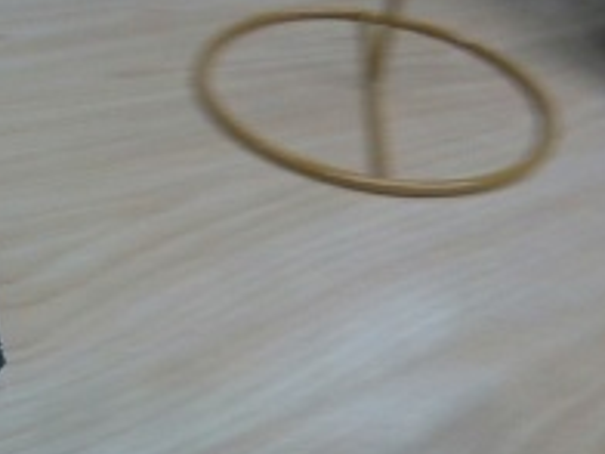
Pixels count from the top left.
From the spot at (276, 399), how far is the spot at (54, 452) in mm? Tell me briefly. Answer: Close to 56 millimeters.
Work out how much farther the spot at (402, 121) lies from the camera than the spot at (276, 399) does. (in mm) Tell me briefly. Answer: The gap is 115 millimeters.
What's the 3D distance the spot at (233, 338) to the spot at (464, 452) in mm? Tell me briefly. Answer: I get 66 millimeters.
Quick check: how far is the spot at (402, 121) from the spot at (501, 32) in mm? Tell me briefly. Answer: Close to 131 millimeters.
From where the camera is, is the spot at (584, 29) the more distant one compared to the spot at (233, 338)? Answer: Yes
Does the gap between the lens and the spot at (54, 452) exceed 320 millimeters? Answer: No
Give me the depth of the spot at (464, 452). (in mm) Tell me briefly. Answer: 171 millimeters, roughly.
